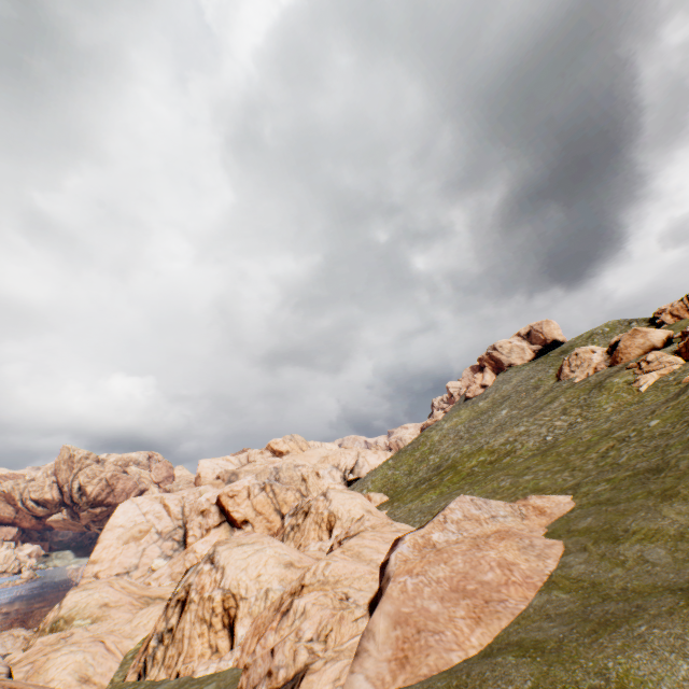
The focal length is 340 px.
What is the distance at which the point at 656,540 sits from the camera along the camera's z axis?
979 centimetres

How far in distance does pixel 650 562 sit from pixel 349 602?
415 inches

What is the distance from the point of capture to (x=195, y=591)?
21.7 metres

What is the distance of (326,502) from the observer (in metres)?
36.8

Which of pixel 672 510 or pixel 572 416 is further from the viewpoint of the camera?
pixel 572 416

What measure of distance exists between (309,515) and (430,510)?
12924 millimetres

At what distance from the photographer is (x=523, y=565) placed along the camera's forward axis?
1131 cm

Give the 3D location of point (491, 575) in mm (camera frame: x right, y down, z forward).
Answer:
(4636, 7284, 10867)

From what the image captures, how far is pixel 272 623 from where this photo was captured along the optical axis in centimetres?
1412

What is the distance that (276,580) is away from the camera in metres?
20.6

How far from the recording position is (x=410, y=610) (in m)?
9.22

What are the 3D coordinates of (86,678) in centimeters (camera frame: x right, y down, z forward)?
(-1603, 2079, 2142)

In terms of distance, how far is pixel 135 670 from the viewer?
71.0ft

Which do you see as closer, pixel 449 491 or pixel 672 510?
pixel 672 510

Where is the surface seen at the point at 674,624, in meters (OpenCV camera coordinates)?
(4.93, 4.19, 5.15)

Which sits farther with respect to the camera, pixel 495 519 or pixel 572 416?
pixel 572 416

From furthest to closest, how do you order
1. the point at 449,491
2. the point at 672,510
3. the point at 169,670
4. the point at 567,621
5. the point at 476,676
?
the point at 449,491
the point at 169,670
the point at 672,510
the point at 567,621
the point at 476,676

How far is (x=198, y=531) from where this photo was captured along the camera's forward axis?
70.7 meters

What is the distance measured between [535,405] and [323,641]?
66687mm

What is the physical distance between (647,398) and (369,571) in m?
40.1

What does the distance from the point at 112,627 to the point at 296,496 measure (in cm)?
4908

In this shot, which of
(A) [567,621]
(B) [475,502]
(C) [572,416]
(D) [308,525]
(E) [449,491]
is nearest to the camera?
(A) [567,621]

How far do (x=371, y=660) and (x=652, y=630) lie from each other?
5874 mm
